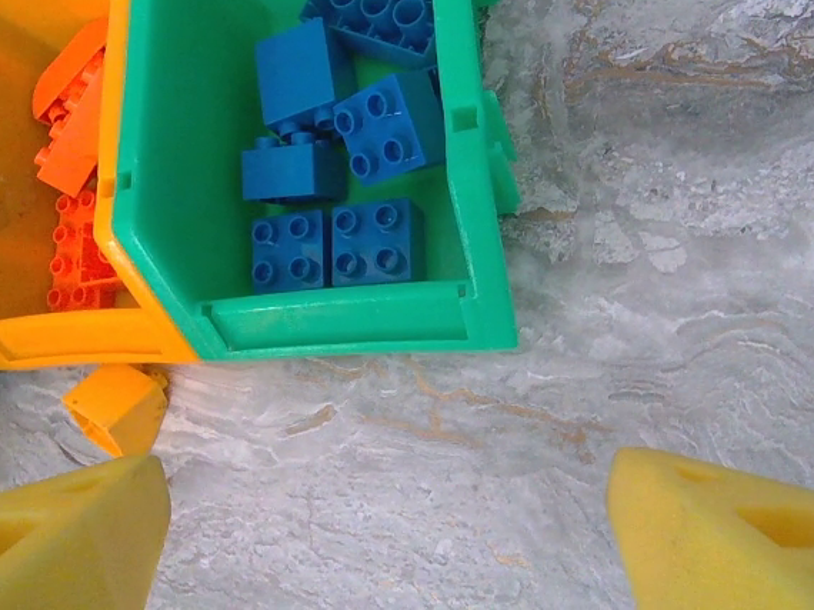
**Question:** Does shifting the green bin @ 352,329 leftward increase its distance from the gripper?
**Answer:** Yep

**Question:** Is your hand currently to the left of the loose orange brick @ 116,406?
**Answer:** Nope

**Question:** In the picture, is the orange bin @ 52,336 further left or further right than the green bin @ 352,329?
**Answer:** Left

